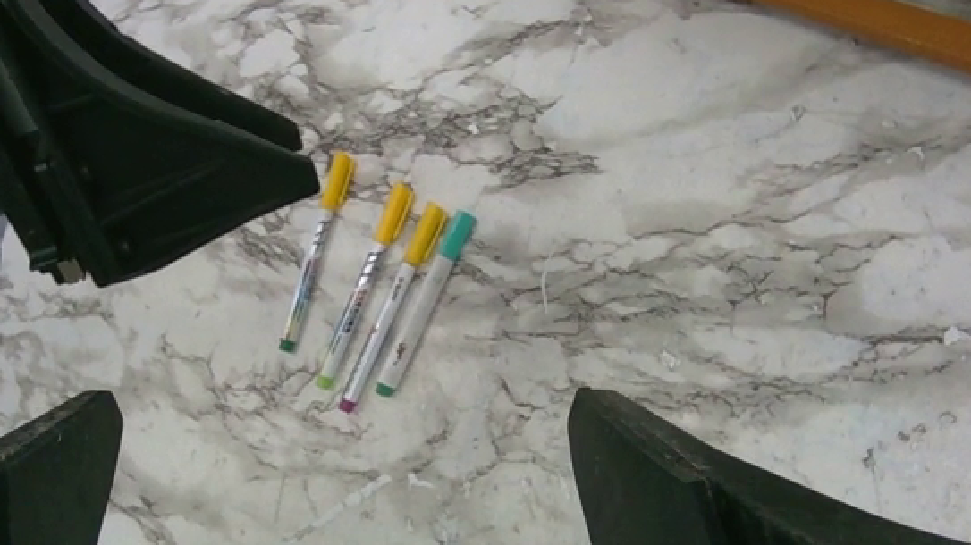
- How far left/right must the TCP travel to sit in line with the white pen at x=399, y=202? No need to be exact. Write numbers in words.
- Two centimetres to the right
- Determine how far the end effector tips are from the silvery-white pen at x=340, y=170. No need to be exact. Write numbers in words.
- Forty centimetres
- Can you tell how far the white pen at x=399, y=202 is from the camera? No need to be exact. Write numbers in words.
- Fifty centimetres
